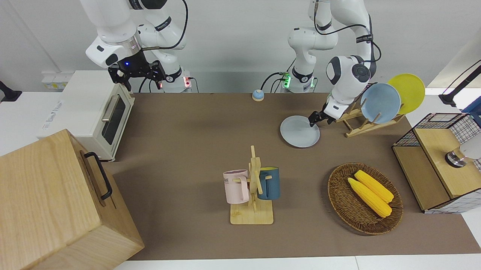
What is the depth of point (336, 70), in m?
0.845
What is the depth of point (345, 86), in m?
0.819
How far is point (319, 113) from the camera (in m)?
0.989
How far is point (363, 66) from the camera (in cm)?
79.2
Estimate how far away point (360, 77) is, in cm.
77.8
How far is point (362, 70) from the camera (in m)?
0.787
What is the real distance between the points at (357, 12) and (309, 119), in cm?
43.7
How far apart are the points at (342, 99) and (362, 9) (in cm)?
32.2
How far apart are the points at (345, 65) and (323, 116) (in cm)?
24.5
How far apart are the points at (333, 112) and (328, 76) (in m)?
0.141
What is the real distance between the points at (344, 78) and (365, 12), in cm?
25.8
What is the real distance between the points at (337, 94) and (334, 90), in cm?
2.3
